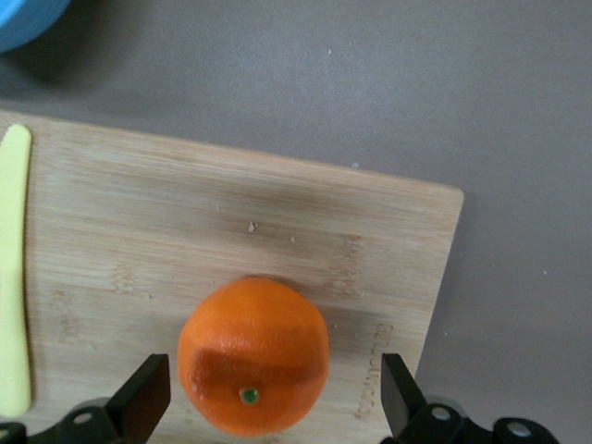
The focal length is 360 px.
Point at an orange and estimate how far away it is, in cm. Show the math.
Position in the image: (253, 349)
Edge pixels: (210, 423), (297, 292)
Apparent size = √((297 − 210)² + (423 − 292)²) = 157 px
True size ≈ 7.2 cm
Depth = focal length × true size ÷ apparent size = 360 × 7.2 ÷ 157 = 16.5 cm
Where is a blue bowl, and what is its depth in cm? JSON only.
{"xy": [25, 18], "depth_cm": 14.3}
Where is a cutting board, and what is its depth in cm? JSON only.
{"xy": [142, 221], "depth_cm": 19.7}
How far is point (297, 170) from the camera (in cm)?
19.2
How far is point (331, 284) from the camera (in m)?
0.205
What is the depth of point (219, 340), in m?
0.155
